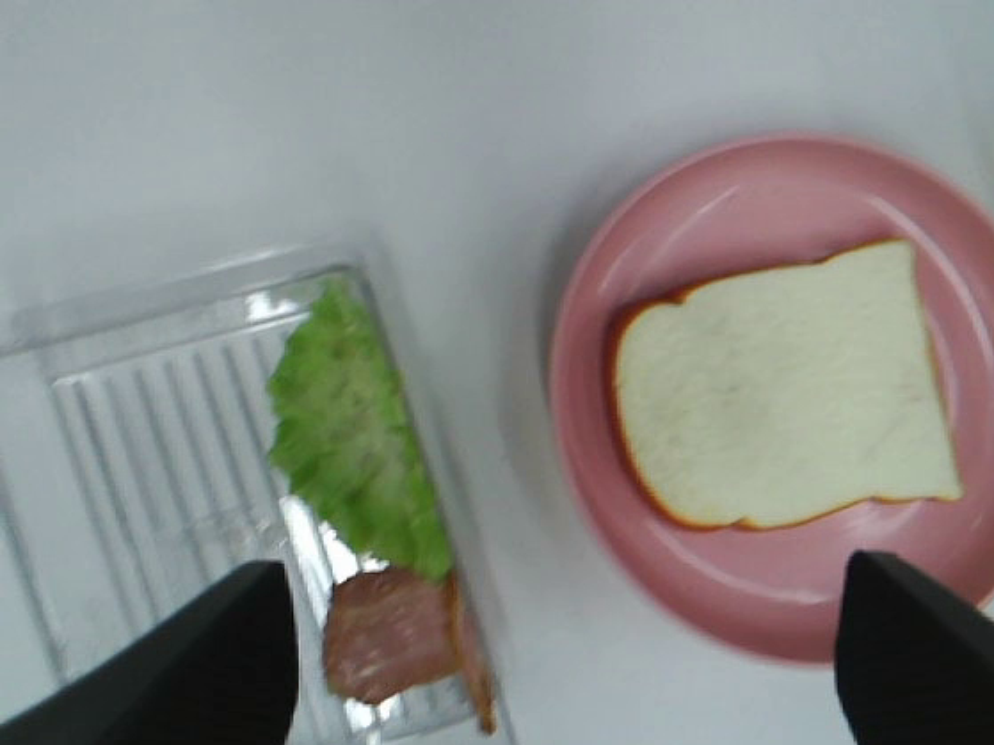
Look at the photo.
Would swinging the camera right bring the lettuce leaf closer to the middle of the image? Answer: No
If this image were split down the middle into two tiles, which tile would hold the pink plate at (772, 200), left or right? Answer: Right
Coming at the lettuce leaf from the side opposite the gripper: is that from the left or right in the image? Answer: Left
